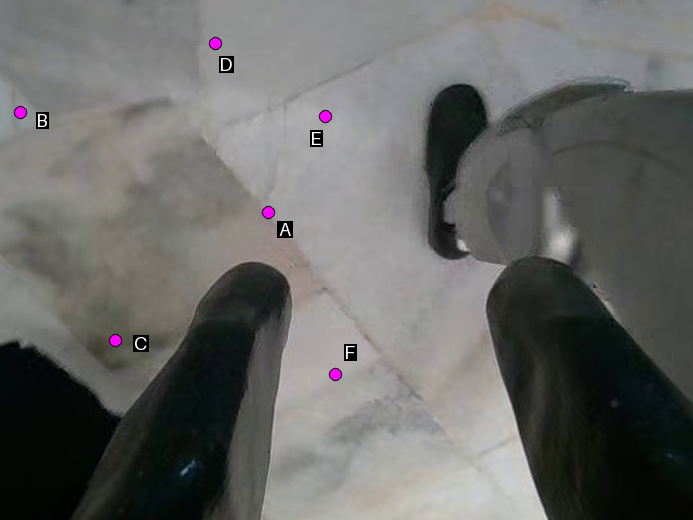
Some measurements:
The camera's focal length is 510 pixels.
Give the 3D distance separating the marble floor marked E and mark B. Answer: That's roughly 359 millimeters.
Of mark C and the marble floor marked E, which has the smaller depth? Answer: The marble floor marked E is in front.
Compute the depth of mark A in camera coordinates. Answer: 599 millimeters or so.
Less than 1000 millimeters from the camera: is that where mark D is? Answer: yes
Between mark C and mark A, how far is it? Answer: About 271 millimeters apart.
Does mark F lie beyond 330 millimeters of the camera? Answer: yes
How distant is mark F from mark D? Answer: Roughly 412 millimeters in a straight line.
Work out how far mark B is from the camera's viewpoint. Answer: I'd estimate 596 millimeters.
